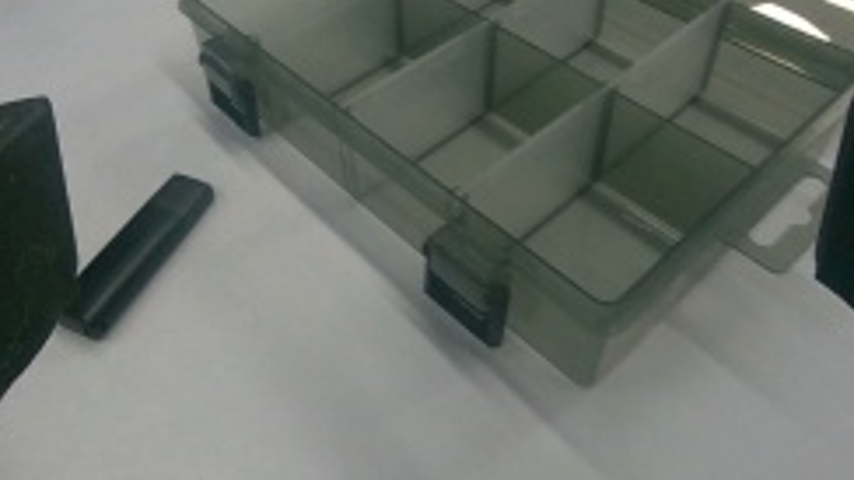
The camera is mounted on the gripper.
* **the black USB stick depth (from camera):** 24 cm
